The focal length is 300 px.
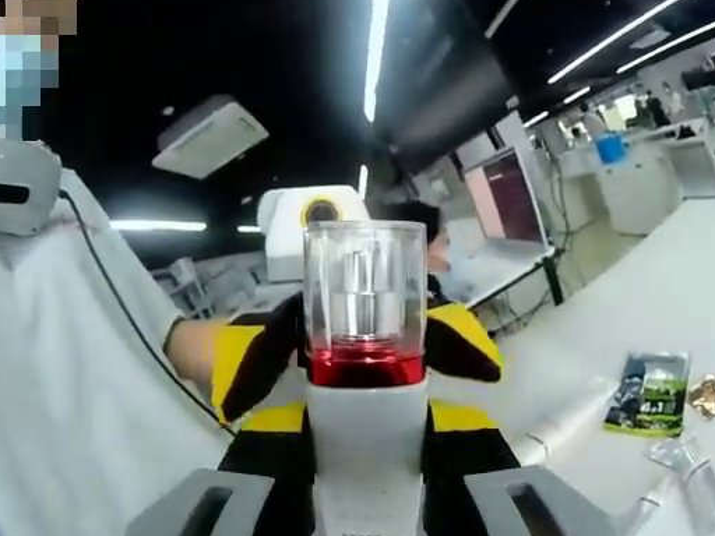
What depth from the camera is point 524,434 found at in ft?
1.032

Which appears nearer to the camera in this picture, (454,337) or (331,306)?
(331,306)

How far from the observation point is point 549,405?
0.335 m

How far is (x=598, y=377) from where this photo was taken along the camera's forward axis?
1.033 feet

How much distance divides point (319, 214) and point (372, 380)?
5.16 inches

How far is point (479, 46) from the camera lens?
0.394 meters

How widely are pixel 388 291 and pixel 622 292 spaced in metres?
0.674

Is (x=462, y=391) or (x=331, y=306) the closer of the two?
(x=331, y=306)

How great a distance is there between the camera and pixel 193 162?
248.4cm

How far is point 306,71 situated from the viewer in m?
2.311

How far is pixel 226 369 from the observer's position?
109 millimetres

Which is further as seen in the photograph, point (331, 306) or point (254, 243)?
point (254, 243)

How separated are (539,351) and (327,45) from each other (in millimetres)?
2697

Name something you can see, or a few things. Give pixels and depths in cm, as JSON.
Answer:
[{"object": "smooth white bottle", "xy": [366, 489], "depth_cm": 8.1}]

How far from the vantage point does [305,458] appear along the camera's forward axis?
75 millimetres

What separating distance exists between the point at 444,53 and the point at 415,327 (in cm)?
64.2

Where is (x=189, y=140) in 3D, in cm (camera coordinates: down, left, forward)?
(-112.2, 148.5, 212.1)

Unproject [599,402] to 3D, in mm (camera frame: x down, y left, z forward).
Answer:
(179, -321, 264)
